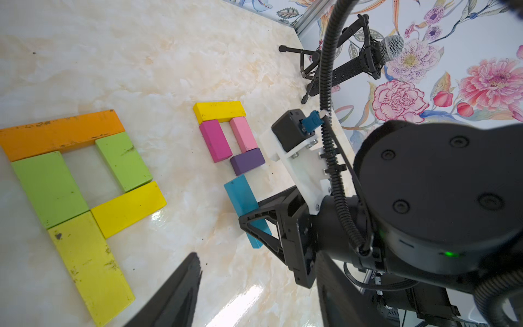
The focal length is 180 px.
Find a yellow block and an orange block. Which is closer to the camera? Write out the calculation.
Yellow block: at (219, 111), depth ≈ 30.3 cm
Orange block: at (56, 135), depth ≈ 17.2 cm
Depths: 17.2 < 30.3
Answer: orange block
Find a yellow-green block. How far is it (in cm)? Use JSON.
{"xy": [87, 266], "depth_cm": 15.7}
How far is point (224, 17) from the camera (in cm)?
42.5
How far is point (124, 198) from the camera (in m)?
0.188
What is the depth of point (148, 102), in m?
0.251
